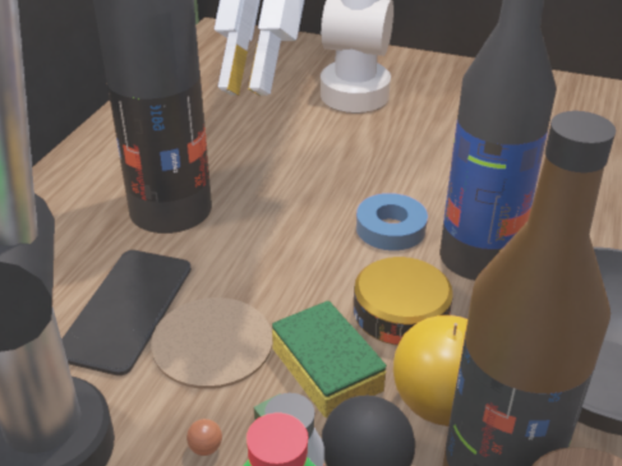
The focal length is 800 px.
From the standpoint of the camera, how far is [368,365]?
0.630m

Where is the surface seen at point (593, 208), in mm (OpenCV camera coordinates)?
(142, -12, 411)

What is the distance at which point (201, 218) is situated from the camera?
0.820 meters

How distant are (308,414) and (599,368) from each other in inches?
11.82

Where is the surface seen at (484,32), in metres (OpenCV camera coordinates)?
(0.234, -0.271, 1.090)

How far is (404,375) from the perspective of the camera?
59.6 cm

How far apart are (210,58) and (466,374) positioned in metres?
0.750

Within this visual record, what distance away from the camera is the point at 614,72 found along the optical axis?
1061mm

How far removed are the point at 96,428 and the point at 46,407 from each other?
51mm

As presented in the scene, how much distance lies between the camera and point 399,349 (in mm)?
612

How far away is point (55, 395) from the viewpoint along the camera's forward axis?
53.7cm

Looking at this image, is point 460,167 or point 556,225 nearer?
point 556,225

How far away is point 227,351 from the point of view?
677mm

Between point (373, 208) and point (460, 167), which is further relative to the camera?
point (373, 208)

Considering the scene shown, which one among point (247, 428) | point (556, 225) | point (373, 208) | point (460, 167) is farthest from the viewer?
point (373, 208)

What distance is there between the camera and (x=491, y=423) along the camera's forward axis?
1.594ft

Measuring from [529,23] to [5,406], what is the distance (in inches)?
18.57
